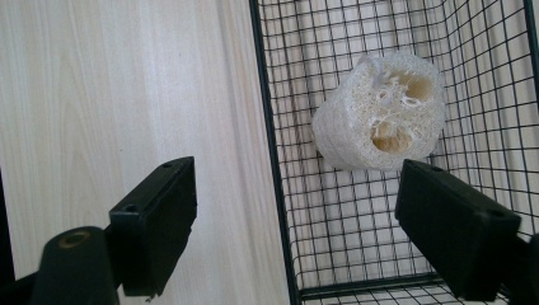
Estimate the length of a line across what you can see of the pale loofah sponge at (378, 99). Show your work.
Actual size ≈ 5.6 cm
Edges: (378, 59), (378, 168)
Apparent size = 168 - 59 = 109 px
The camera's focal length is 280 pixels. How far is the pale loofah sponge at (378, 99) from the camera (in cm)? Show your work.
Depth = focal length * actual size / apparent size = 280 * 5.6 / 109 = 14.4 cm
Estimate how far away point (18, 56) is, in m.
0.239
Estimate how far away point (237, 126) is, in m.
0.230
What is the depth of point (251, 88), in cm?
23.0
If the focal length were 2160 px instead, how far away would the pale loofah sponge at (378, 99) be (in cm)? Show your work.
Depth = focal length * actual size / apparent size = 2160 * 5.6 / 109 = 111.0 cm
